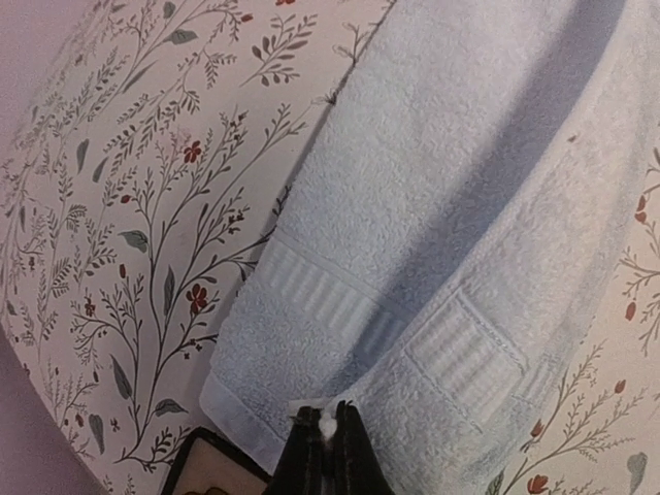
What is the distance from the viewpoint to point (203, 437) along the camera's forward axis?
0.156 metres

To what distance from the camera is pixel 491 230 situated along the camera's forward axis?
0.143 m

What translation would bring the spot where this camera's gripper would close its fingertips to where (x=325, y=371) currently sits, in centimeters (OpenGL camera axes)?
(-0.1, -0.9, -6.4)

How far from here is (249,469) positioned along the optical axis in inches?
5.75

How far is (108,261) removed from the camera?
215mm

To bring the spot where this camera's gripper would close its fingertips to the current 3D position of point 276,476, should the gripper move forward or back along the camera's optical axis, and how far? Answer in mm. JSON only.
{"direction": "back", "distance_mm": 34}

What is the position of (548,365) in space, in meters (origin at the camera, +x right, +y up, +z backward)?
(0.098, -0.054, -0.128)

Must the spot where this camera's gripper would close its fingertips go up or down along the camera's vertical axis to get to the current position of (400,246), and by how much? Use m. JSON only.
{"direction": "up", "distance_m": 0.050}

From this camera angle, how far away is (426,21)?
0.167 meters

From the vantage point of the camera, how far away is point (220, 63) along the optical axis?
21.1 centimetres

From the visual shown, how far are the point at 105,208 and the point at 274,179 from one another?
0.463ft

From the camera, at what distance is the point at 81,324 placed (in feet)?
0.712

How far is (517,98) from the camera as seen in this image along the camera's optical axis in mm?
147

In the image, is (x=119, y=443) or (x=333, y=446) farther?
(x=119, y=443)

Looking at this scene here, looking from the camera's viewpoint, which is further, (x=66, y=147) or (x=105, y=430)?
(x=66, y=147)

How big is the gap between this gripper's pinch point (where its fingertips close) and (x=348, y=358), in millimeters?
63

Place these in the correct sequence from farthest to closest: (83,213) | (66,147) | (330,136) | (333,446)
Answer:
(66,147) > (83,213) > (330,136) > (333,446)

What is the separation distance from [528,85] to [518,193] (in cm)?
6.0

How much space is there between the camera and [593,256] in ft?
0.420

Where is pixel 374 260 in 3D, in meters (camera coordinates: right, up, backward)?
(0.022, -0.008, -0.160)

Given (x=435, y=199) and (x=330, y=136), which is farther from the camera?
(x=330, y=136)

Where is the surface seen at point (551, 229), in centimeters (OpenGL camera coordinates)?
(10.0, 0.6, -13.5)

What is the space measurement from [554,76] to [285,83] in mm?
151

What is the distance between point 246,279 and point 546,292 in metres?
0.145

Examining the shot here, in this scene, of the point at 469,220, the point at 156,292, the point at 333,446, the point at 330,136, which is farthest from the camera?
the point at 156,292

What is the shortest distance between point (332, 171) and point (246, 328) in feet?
0.297

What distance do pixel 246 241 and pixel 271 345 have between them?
0.056 metres
